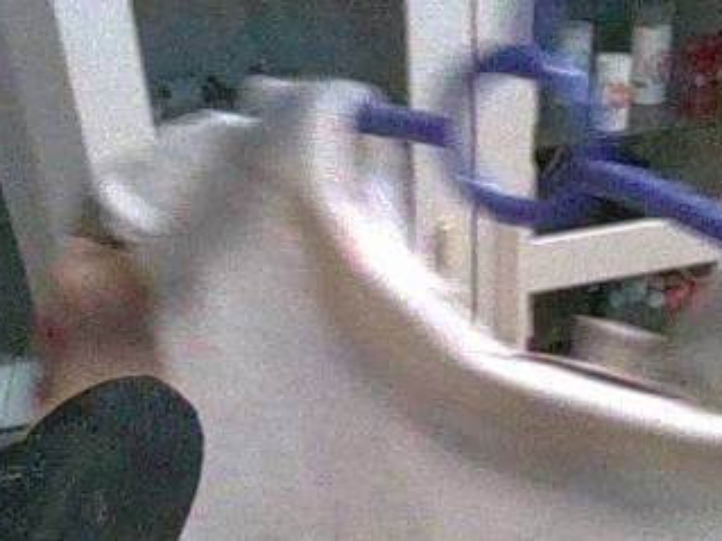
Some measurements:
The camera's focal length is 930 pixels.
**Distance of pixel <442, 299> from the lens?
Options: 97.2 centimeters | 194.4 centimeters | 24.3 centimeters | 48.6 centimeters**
24.3 centimeters

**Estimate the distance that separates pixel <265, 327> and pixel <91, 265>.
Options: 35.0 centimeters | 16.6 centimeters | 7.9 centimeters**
7.9 centimeters

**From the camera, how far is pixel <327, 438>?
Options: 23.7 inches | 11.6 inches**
11.6 inches

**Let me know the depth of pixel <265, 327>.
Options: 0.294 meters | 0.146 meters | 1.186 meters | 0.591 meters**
0.294 meters

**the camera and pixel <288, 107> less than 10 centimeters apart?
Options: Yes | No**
No

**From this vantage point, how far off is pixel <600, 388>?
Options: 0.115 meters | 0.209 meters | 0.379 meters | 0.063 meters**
0.209 meters

